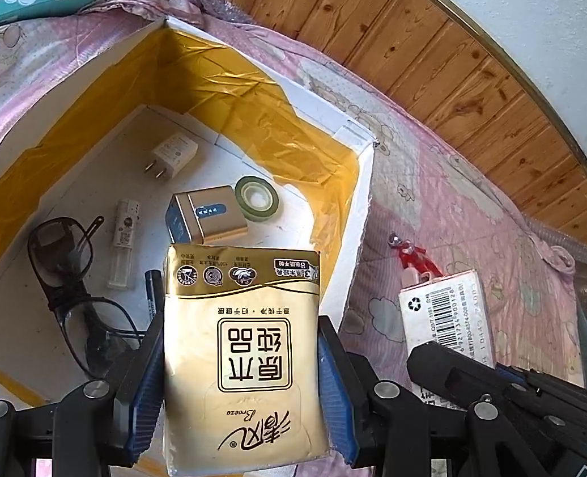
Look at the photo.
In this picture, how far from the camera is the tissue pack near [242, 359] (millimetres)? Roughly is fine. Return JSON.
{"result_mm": 101}
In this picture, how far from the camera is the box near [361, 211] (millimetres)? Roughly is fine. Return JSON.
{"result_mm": 255}
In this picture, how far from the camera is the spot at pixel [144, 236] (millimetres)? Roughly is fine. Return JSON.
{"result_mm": 288}
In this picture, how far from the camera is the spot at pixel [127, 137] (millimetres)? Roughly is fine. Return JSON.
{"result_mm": 316}
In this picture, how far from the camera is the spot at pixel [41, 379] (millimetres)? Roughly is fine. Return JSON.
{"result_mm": 195}
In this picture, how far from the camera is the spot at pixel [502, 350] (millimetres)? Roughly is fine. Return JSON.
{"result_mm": 476}
